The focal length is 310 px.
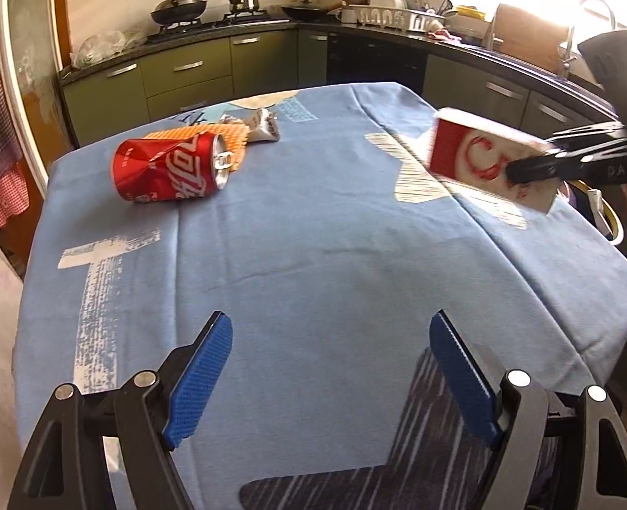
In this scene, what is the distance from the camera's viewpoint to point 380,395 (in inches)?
6.12

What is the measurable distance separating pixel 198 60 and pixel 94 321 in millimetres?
1467

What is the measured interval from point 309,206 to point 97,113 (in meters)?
1.419

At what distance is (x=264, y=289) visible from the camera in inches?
8.19

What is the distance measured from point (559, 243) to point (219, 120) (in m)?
0.449

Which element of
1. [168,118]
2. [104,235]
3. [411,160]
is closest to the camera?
[104,235]

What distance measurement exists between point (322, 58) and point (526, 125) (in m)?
1.048

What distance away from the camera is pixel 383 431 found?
0.141m

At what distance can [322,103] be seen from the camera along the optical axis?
436 millimetres

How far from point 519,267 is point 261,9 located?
1897mm

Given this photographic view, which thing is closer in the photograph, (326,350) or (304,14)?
(326,350)

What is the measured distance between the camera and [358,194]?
0.930ft

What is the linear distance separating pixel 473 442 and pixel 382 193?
8.93 inches

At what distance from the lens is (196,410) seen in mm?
80

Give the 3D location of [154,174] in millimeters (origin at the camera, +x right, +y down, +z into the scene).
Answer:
(-144, -70, 243)

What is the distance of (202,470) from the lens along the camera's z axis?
0.123 metres

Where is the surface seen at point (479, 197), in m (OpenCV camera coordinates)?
(0.174, -0.059, 0.285)

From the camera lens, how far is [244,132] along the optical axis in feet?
1.061

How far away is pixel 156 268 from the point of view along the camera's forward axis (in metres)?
0.218

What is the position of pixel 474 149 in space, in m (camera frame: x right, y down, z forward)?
(0.118, -0.076, 0.192)

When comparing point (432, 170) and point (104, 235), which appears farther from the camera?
point (104, 235)

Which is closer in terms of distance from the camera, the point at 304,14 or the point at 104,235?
the point at 104,235

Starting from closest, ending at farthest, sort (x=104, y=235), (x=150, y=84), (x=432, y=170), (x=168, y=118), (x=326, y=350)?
(x=326, y=350) < (x=432, y=170) < (x=104, y=235) < (x=168, y=118) < (x=150, y=84)
